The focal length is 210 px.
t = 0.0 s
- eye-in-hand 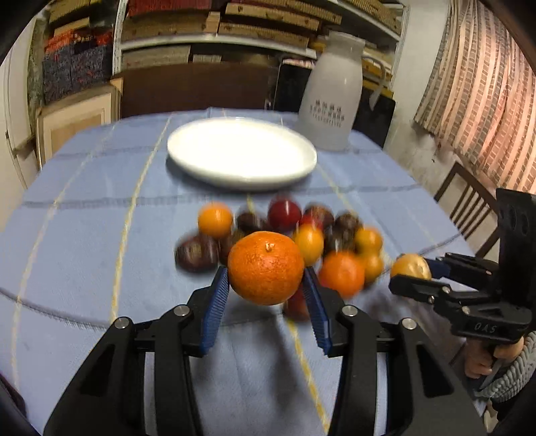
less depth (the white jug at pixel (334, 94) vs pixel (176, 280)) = pixel (176, 280)
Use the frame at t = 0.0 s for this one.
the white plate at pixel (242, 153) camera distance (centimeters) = 36.2
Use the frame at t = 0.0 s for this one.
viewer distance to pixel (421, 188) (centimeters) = 41.8
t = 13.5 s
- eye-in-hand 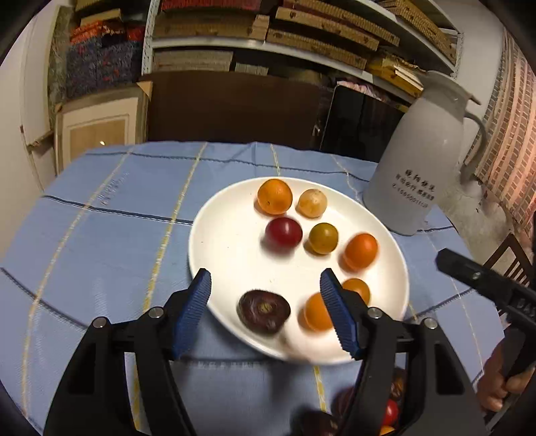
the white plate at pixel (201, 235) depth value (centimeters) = 20.5
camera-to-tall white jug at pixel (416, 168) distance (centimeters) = 25.4
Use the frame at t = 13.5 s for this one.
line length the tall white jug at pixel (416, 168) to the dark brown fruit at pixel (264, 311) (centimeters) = 30.2
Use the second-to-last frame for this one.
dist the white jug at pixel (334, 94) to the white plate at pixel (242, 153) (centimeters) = 24.5
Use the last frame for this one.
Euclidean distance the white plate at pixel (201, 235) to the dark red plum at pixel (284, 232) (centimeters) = 8.6
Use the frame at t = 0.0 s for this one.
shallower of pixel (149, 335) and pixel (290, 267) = pixel (149, 335)
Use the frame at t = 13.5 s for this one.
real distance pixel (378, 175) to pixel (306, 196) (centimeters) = 16.5
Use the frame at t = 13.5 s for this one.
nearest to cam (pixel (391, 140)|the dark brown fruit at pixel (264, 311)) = dark brown fruit at pixel (264, 311)
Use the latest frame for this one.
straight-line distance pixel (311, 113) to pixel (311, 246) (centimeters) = 89.7
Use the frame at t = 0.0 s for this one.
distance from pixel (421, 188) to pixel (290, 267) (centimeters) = 50.7
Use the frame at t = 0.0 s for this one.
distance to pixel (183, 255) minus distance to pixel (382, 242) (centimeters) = -4.3
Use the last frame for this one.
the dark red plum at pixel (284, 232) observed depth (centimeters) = 21.3
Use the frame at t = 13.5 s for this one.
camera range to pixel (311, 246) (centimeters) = 25.5
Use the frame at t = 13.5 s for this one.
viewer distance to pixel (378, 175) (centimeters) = 32.9
